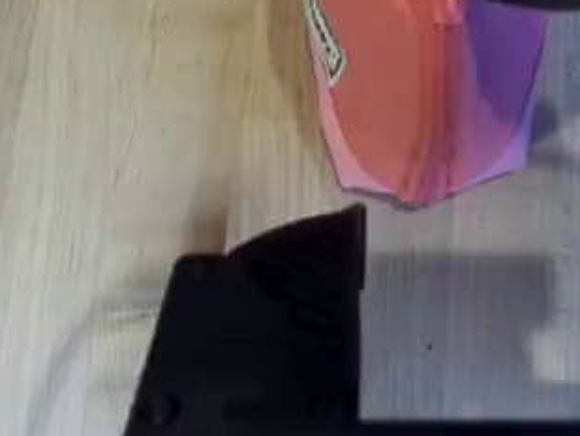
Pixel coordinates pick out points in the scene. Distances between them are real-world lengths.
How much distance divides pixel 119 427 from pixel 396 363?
0.109m

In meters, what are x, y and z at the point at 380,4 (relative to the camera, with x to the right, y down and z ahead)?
(0.027, -0.064, 0.200)

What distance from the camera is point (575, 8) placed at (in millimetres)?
144

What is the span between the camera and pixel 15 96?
0.300 metres

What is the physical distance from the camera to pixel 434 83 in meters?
0.198

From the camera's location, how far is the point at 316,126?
28.6cm

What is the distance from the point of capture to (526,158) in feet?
0.904

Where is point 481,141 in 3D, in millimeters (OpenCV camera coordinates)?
(68, -27, 237)

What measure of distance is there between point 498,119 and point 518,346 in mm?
92

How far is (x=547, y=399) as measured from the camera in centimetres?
26.1

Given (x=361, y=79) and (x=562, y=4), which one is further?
(x=361, y=79)

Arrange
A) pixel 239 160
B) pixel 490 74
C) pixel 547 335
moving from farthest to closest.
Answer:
pixel 239 160, pixel 547 335, pixel 490 74

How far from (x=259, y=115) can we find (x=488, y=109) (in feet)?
0.334

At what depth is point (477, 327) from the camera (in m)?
0.268

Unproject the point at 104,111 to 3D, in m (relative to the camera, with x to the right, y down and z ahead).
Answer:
(-0.077, -0.045, 0.295)

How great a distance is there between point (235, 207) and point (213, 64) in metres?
0.063

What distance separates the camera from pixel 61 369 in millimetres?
281

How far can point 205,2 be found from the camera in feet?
0.981

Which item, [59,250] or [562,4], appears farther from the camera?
[59,250]

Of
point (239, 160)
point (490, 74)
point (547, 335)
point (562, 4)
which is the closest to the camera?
point (562, 4)

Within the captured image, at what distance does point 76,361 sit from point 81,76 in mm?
117
